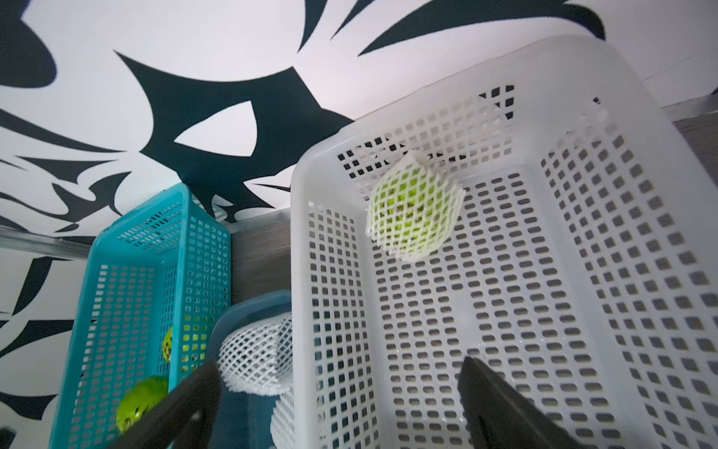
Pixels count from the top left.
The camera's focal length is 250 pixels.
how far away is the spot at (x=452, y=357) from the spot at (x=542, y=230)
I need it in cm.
14.1 centimeters
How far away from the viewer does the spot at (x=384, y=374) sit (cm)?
26.2 centimeters
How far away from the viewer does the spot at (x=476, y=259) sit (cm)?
25.6 centimeters
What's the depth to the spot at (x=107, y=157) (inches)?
12.1 inches
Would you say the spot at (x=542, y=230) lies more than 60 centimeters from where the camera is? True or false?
false
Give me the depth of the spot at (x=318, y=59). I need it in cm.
20.0 centimeters
